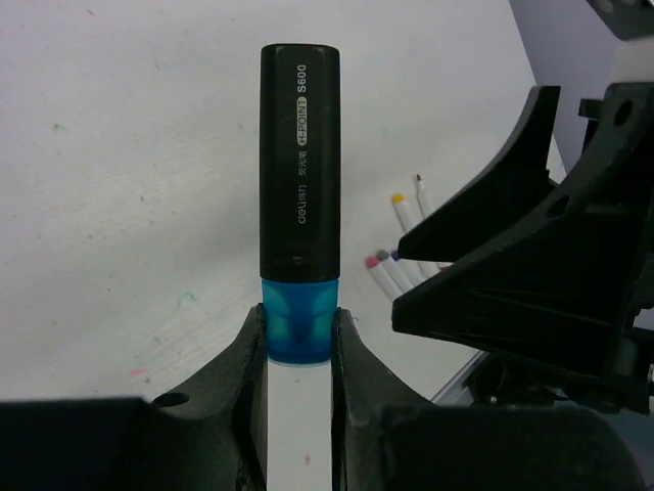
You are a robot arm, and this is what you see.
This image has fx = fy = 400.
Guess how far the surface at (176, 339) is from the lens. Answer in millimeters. 302 mm, roughly.
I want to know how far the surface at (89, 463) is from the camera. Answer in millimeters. It's 33 mm away.
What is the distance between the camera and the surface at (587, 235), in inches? Roughly 5.4 in.
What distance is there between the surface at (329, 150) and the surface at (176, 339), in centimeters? Best guess: 23.6 cm.
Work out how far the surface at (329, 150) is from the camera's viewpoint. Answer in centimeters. Close to 12.3 cm.
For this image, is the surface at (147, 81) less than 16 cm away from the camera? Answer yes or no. no
